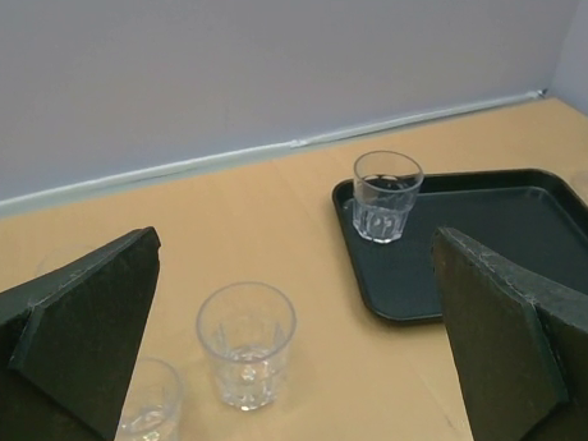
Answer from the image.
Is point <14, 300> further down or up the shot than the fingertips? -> down
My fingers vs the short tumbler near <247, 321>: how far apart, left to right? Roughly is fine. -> 56 mm to the left
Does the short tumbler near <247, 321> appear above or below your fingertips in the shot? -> below
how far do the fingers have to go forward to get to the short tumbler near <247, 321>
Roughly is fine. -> 113 mm
